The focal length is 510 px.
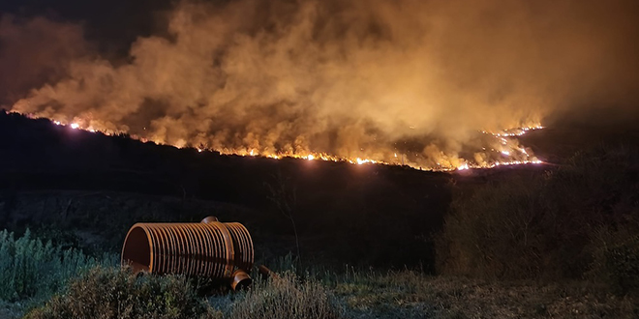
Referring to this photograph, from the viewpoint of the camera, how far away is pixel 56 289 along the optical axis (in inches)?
331

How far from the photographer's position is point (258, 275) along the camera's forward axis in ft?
34.9

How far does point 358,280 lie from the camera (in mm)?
11469

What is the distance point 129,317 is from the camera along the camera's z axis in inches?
212

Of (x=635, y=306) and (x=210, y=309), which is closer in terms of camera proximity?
(x=210, y=309)

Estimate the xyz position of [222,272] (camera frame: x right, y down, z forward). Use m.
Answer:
(-1.89, 2.19, 9.85)

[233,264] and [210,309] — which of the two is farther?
[233,264]

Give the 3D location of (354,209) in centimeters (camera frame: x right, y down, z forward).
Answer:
(186, 262, 2662)

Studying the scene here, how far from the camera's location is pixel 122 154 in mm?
31062

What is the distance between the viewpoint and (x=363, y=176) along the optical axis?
3164 centimetres

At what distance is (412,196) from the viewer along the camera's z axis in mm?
27844

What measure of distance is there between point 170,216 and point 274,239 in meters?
5.04

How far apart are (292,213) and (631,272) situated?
19.1 m

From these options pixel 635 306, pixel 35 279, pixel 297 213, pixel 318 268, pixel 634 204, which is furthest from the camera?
pixel 297 213

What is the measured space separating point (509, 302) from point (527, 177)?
775cm

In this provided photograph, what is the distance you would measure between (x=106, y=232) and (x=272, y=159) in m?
16.5

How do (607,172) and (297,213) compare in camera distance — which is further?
(297,213)

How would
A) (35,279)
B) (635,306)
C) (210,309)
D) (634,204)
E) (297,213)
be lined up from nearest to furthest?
(210,309)
(635,306)
(35,279)
(634,204)
(297,213)

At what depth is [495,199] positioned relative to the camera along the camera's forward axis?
46.7ft

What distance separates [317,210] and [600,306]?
811 inches

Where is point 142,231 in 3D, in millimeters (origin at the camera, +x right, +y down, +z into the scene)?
(-3944, 1610, 11320)

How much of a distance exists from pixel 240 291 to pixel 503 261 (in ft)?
24.9

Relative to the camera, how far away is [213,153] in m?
34.5
